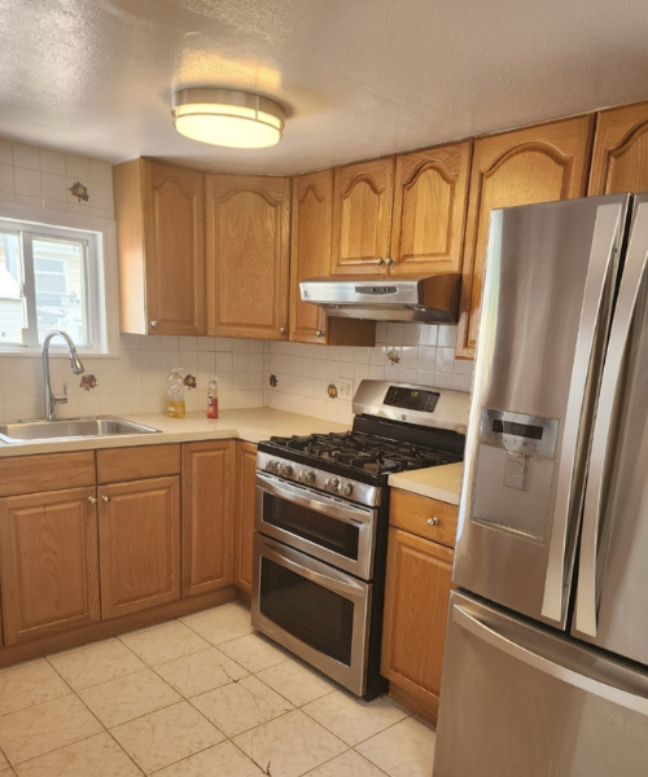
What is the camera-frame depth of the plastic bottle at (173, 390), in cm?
298.6
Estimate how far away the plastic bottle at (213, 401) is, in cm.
292.4
